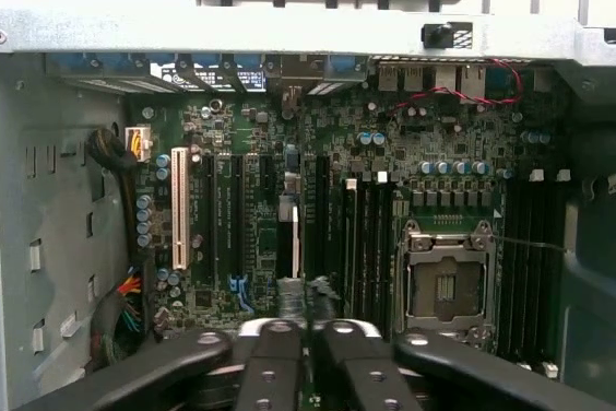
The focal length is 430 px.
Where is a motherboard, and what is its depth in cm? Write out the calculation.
Pixel: (366, 188)
Edges: (136, 196), (505, 209)
Apparent span = sqrt((505 - 136)^2 + (209 - 196)^2) = 369 px
True span: about 27.5 cm
Distance = focal length * true span / apparent span = 430 * 27.5 / 369 = 32.0 cm
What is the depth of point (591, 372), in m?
0.30
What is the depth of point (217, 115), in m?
0.31
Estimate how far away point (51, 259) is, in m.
0.21
